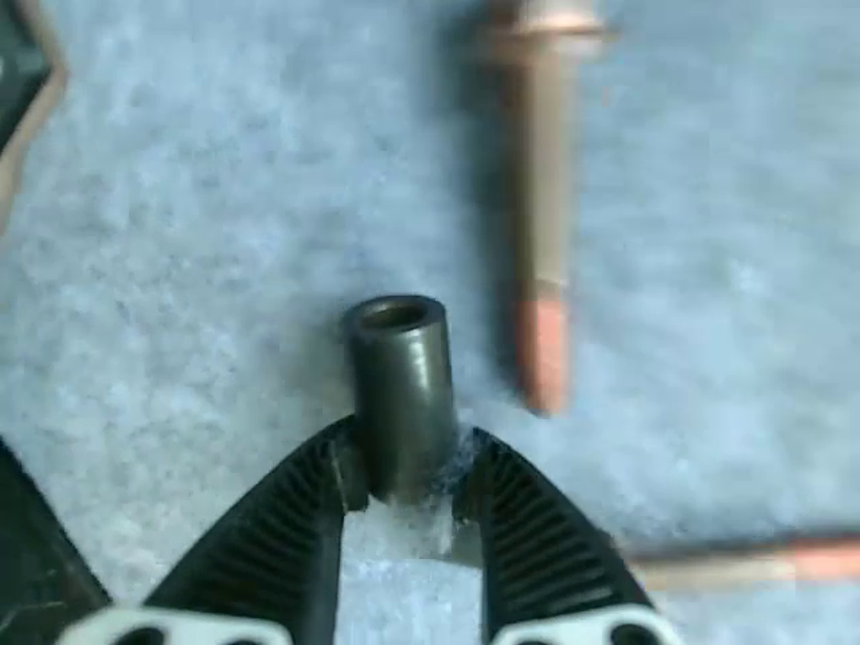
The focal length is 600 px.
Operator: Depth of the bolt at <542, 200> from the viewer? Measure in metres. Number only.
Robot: 0.093
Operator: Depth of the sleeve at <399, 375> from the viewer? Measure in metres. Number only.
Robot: 0.099
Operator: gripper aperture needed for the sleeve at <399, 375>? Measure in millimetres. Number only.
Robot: 17
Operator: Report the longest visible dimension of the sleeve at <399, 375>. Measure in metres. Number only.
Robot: 0.037
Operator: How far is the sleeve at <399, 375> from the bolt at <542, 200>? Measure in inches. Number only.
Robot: 1.4
